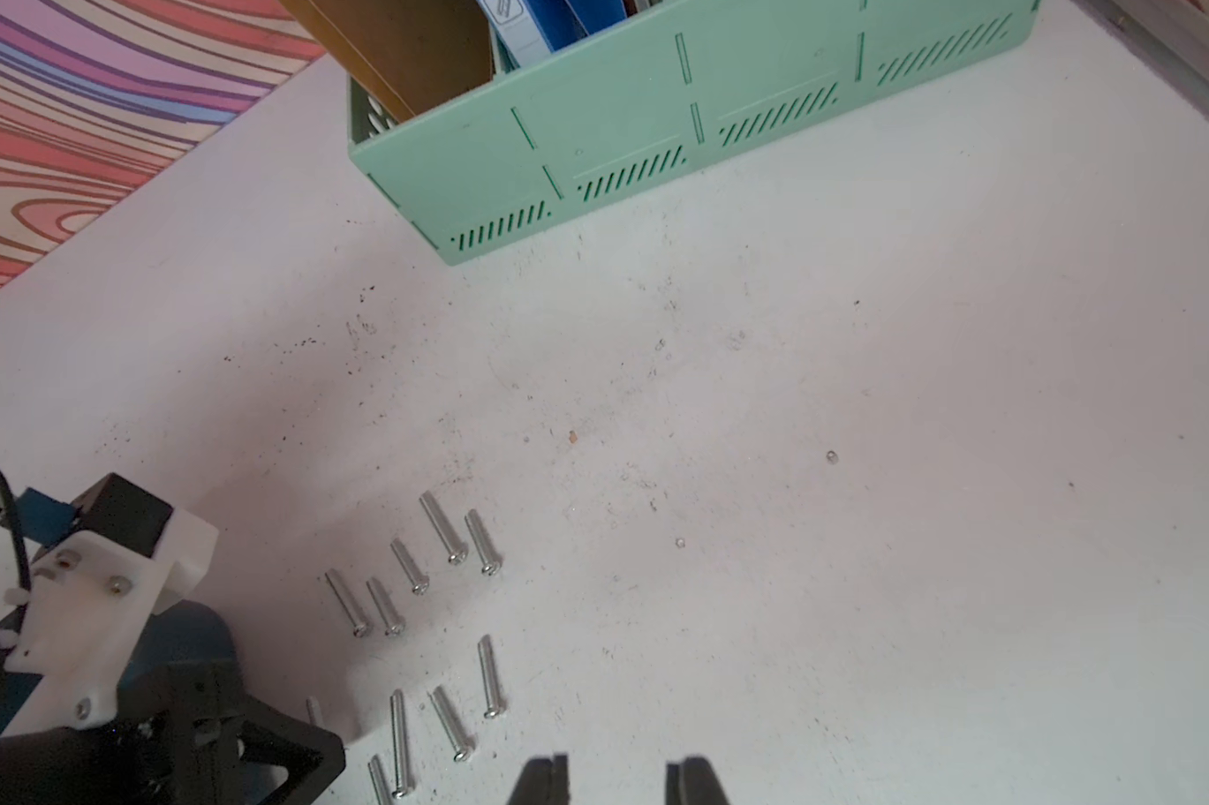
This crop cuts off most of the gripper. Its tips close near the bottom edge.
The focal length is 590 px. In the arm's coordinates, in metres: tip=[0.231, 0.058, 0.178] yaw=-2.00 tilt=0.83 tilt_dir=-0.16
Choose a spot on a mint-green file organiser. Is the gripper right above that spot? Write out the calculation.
Mint-green file organiser: pixel (865, 9)
Spot straight below the gripper: (751, 722)
Offset right in the image ≈ 0.072 m
Offset up in the image ≈ 0.282 m
Image right, in the arm's axes = (cos(yaw), sin(yaw)) = (cos(-2.00), sin(-2.00)) = (-0.416, -0.909)
Image up, in the arm's axes = (-sin(yaw), cos(yaw)) = (0.909, -0.416)
Move = offset right · image right + offset up · image up = 0.072 · (-0.416, -0.909) + 0.282 · (0.909, -0.416) = (0.226, -0.183) m
New position = tip + move = (0.231, 0.058) + (0.226, -0.183) = (0.457, -0.125) m
Length of the move = √(0.226² + (-0.183)²) = 0.291 m
Lined up (within 0.02 m)? 0.291 ≥ 0.02, so no
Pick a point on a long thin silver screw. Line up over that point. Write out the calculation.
Long thin silver screw: pixel (429, 502)
Spot straight below the gripper: (751, 722)
Offset right in the image ≈ -0.166 m
Offset up in the image ≈ 0.099 m
Image right, in the arm's axes = (cos(yaw), sin(yaw)) = (cos(-2.00), sin(-2.00)) = (-0.416, -0.909)
Image up, in the arm's axes = (-sin(yaw), cos(yaw)) = (0.909, -0.416)
Move = offset right · image right + offset up · image up = -0.166 · (-0.416, -0.909) + 0.099 · (0.909, -0.416) = (0.159, 0.110) m
New position = tip + move = (0.231, 0.058) + (0.159, 0.110) = (0.390, 0.168) m
Length of the move = √(0.159² + 0.110²) = 0.193 m
Lined up before the move (within 0.02 m)? 0.193 ≥ 0.02, so no
